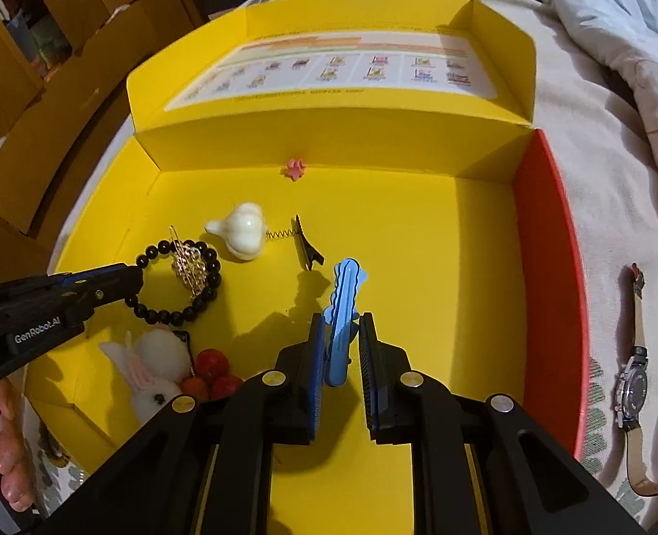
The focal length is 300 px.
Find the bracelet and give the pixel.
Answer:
[203,296]

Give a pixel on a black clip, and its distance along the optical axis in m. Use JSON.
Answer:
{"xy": [306, 248], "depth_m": 0.177}

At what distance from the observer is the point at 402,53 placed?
208mm

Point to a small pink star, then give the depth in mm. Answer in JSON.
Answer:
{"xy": [295, 170], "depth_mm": 207}

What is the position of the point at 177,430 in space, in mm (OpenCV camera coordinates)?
(-38, 41, 59)

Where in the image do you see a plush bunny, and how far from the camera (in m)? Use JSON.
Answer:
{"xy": [155, 363], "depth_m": 0.127}

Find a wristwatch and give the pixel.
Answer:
(632, 382)

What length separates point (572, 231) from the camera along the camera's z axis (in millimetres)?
101

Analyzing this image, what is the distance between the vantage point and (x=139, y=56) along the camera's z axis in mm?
694

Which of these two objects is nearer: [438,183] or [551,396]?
[551,396]

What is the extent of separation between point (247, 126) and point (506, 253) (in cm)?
19.5

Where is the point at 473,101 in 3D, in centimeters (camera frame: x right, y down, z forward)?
(9.2, -10.5, 15.2)

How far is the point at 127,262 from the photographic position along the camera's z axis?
215 mm

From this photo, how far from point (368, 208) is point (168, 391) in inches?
6.27

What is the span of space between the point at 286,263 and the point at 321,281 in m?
0.03

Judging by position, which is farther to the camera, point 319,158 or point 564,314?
point 319,158

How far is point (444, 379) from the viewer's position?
0.442 ft

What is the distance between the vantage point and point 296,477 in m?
0.13

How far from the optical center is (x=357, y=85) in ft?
0.58

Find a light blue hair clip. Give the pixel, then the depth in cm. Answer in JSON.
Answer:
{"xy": [344, 296], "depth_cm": 12.9}

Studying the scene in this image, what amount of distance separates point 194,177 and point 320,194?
0.13 metres

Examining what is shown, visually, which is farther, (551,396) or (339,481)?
(339,481)

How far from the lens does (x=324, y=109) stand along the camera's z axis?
16.9 centimetres
